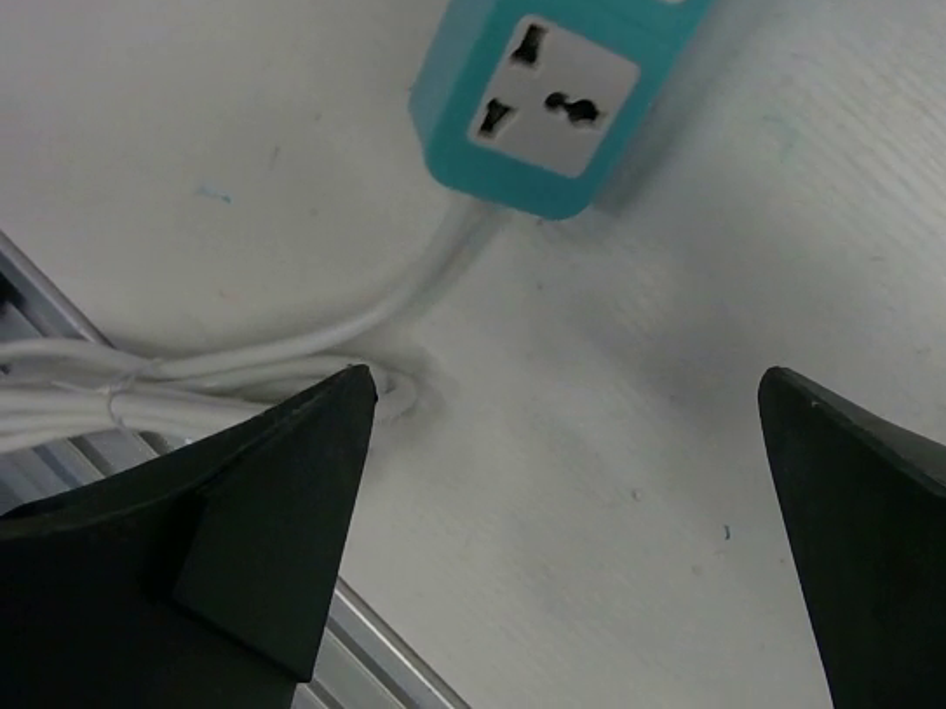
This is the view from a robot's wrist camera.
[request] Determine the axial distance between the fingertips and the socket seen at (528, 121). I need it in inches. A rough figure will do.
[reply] Approximately 2in
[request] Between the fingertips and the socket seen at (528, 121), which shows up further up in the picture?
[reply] The socket seen at (528, 121)
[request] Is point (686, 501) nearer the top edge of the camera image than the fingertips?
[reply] No
